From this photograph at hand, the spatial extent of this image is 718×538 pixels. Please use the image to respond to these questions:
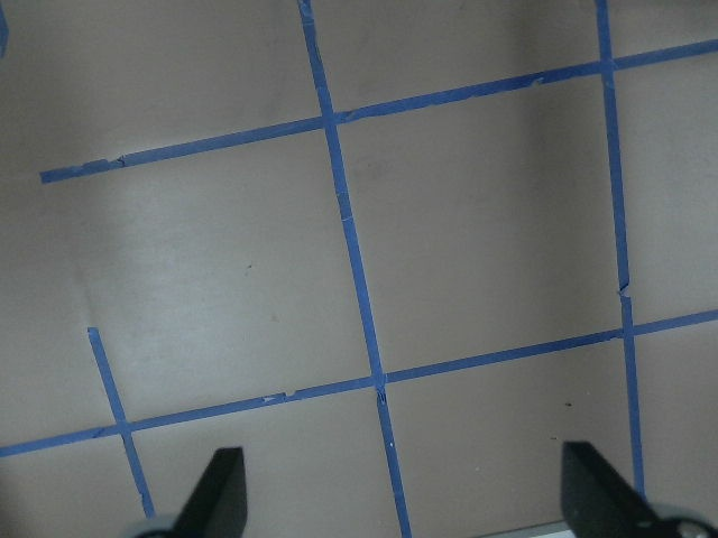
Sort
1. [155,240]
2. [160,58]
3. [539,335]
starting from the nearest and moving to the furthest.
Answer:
[160,58], [155,240], [539,335]

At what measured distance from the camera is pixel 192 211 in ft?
1.476

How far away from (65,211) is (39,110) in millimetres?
85

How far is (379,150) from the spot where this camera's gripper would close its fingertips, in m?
0.326

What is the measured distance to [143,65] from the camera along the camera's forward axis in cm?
42.3

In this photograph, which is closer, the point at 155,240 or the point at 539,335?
the point at 155,240

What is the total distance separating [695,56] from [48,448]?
0.683 meters

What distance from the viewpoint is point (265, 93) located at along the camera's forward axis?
431 mm

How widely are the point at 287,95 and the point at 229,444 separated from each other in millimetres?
328

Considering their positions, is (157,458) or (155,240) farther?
(157,458)

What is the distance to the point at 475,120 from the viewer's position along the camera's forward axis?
44.2cm

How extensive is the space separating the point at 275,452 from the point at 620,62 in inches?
18.49

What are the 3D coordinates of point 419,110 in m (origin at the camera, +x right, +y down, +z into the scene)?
(0.045, -0.131, 0.438)

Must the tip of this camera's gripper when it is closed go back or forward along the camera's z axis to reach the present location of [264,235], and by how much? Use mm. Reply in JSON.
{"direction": "forward", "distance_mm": 297}

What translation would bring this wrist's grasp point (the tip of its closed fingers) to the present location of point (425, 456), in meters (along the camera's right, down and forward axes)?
(0.048, 0.128, 0.350)

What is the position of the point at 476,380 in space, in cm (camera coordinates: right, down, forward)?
(10.5, 11.0, 49.4)

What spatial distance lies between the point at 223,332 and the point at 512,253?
272mm

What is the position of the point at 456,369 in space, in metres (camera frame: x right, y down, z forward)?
(0.086, 0.098, 0.491)

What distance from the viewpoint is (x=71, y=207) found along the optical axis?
0.445 m

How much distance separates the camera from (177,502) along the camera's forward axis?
51.0 cm

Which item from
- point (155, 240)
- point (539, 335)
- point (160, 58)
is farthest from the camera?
point (539, 335)

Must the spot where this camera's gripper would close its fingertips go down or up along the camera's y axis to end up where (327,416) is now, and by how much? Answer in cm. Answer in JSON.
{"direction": "down", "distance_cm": 8.5}

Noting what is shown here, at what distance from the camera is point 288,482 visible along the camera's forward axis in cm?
51.1

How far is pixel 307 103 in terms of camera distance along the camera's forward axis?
43.4 cm

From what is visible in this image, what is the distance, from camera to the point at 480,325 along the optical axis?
482mm

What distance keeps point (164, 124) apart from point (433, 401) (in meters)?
0.347
